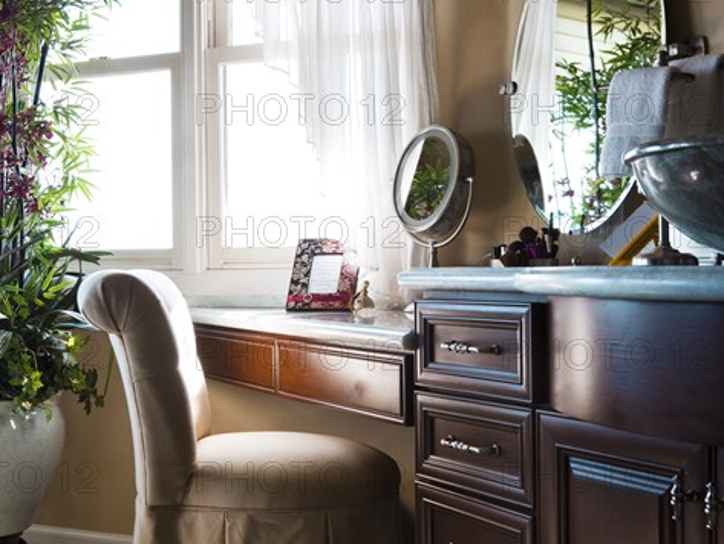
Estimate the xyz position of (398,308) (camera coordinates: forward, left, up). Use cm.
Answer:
(272, -10, -10)

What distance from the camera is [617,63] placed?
213 centimetres

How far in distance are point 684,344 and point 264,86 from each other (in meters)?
2.21

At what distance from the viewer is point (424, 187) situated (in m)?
2.56

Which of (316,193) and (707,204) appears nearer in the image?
(707,204)

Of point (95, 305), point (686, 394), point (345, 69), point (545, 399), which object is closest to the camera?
point (686, 394)

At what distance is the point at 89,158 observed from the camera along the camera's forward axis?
11.1ft

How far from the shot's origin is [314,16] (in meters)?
2.87

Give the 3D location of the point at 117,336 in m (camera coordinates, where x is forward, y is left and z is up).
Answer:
(2.21, 0.54, -0.14)

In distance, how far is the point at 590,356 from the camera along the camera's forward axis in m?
1.38

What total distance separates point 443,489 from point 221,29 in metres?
1.94

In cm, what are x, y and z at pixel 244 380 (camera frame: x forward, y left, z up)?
(271, 32, -29)

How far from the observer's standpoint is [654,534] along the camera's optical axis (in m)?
1.31

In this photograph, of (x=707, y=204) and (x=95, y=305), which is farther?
(x=95, y=305)

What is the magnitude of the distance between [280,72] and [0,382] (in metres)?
1.19

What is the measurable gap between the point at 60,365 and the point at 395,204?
40.9 inches

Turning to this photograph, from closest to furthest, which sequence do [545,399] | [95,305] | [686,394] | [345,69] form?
[686,394] → [545,399] → [95,305] → [345,69]

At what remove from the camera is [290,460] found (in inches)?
86.8

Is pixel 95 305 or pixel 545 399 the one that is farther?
pixel 95 305

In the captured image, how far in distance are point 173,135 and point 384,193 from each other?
3.01 feet

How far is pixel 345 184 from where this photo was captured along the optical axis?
2807 millimetres

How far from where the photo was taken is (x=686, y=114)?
1.78 metres

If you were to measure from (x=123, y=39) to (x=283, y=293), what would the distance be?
3.54 ft
